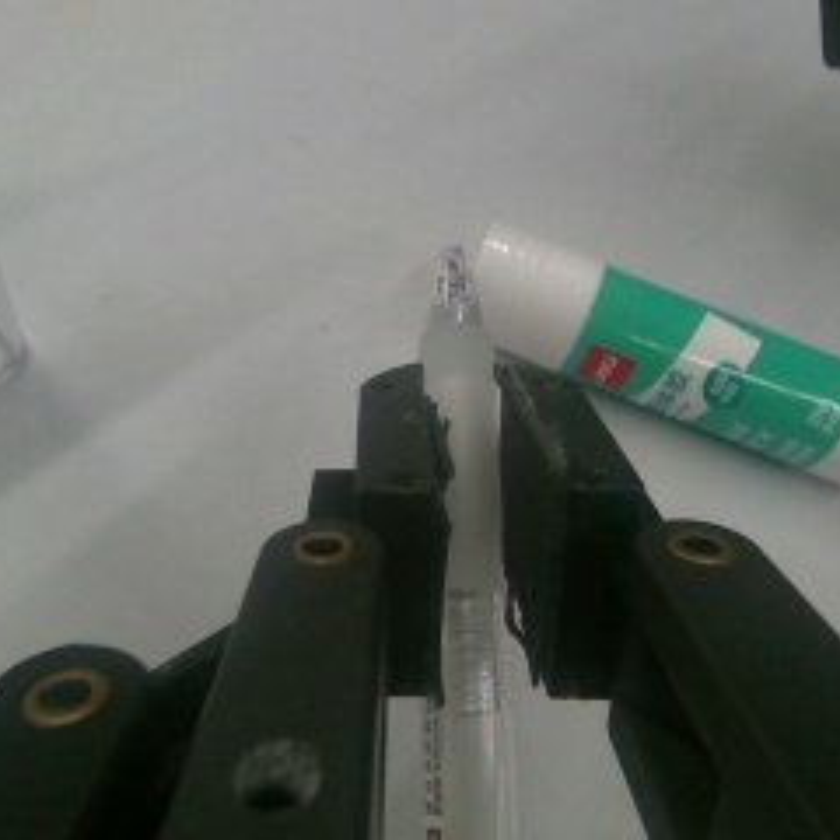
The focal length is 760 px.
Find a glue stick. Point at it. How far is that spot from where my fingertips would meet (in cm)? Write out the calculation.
Where the fingertips would meet: at (453, 433), depth: about 11.2 cm
Glue stick: at (579, 316), depth: about 15.6 cm
Forward = object depth - fingertip depth = 15.6 - 11.2 = 4.4 cm
Right of the fingertips: about 3.0 cm
Down from the fingertips: about -2.3 cm
Straight-line distance = sqrt(forward^2 + right^2 + down^2) = sqrt(4.4^2 + 3.0^2 + (-2.3)^2) = 5.8 cm
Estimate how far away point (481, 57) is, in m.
0.246
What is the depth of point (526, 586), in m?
0.084
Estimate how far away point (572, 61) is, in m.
0.253
